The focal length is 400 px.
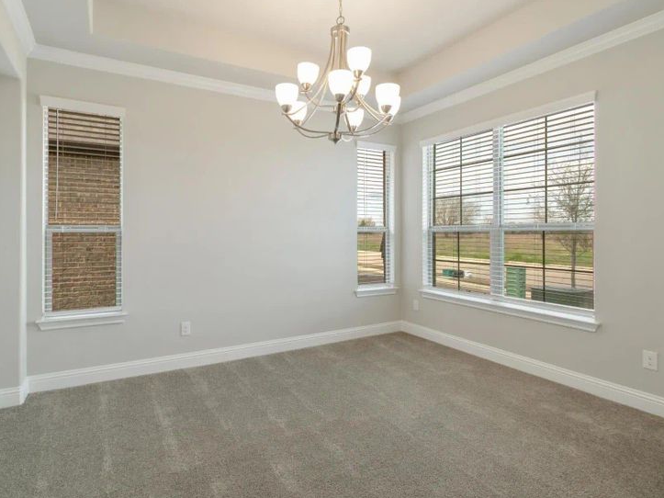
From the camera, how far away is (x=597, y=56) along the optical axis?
320 centimetres

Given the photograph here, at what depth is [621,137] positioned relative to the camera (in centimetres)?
309

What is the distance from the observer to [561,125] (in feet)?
11.5

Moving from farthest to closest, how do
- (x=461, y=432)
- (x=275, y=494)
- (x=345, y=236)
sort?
(x=345, y=236) > (x=461, y=432) > (x=275, y=494)

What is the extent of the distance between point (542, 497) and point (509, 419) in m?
0.84

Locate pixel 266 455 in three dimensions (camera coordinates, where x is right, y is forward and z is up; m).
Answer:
(-0.38, 2.32, -1.18)

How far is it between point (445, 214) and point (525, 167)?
3.40 feet

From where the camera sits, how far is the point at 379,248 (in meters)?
5.04

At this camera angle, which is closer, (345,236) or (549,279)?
(549,279)

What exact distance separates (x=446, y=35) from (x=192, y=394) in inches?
146

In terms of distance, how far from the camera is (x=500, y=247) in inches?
159

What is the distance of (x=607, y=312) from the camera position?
3215 millimetres

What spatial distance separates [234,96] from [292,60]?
66 centimetres

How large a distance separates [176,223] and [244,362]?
148 cm

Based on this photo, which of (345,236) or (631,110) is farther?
(345,236)

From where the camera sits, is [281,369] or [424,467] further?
[281,369]

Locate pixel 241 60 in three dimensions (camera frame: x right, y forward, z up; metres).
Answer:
(-0.79, 3.45, 1.65)

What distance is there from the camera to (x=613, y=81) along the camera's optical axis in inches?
123

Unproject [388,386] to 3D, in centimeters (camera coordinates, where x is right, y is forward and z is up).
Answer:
(46, 339, -113)

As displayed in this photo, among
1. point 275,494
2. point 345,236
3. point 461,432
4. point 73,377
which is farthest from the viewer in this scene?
point 345,236

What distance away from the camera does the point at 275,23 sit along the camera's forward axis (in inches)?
128

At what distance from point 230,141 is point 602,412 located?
3.72 metres

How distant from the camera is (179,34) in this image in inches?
125
